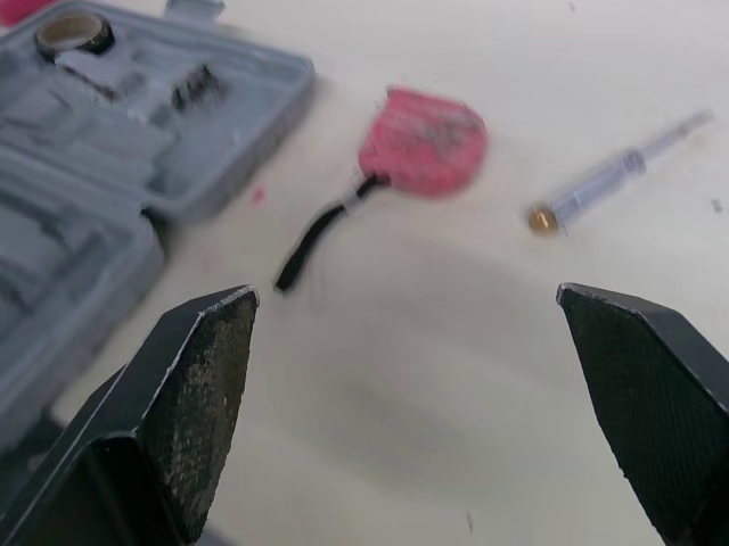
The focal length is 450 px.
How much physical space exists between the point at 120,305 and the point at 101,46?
0.20m

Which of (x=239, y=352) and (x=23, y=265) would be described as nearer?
(x=239, y=352)

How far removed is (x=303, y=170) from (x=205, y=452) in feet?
0.58

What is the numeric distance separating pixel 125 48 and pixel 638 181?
313mm

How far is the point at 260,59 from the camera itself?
0.27 meters

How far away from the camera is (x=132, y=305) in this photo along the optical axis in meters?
0.18

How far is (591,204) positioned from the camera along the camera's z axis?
0.20 meters

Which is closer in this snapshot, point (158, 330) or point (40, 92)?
point (158, 330)

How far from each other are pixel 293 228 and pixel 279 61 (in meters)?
0.12

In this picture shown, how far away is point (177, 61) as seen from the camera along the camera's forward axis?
0.904 ft

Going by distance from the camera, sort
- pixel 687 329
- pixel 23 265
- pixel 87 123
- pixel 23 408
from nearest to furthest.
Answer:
1. pixel 687 329
2. pixel 23 408
3. pixel 23 265
4. pixel 87 123

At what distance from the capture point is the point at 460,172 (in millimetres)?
211

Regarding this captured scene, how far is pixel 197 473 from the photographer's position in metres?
0.07

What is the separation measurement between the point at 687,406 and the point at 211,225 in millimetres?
192

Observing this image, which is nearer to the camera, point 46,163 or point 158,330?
point 158,330

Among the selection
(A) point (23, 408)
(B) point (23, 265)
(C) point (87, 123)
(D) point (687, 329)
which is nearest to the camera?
(D) point (687, 329)

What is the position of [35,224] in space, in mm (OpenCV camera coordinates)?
(-149, -22, 200)

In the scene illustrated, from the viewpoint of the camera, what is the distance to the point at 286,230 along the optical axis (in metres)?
0.21

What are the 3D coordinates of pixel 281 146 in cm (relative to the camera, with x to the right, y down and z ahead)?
(-4.5, -6.8, 23.7)

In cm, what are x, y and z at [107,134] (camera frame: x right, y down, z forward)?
(-14.0, -7.5, 23.9)

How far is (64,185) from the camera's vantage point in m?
0.21

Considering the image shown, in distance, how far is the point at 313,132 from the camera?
243 millimetres

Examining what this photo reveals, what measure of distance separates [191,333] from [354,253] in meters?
0.13
